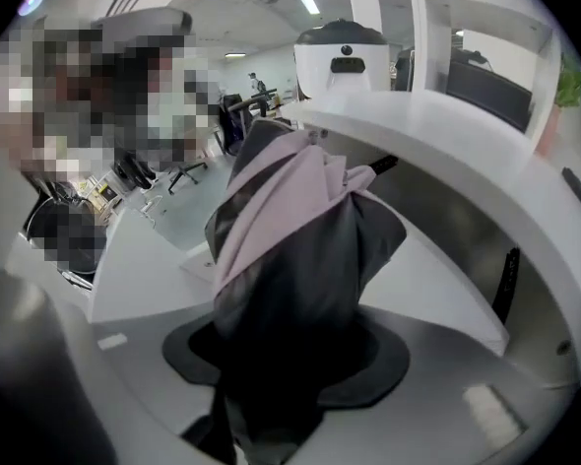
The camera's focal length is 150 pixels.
The point at (234, 133) is at a depth of 961 millimeters.
From where the picture was taken, the point at (221, 187) is about 1378 millimeters away.
Seen from the camera, the point at (208, 255) lies at a depth of 196 millimeters.
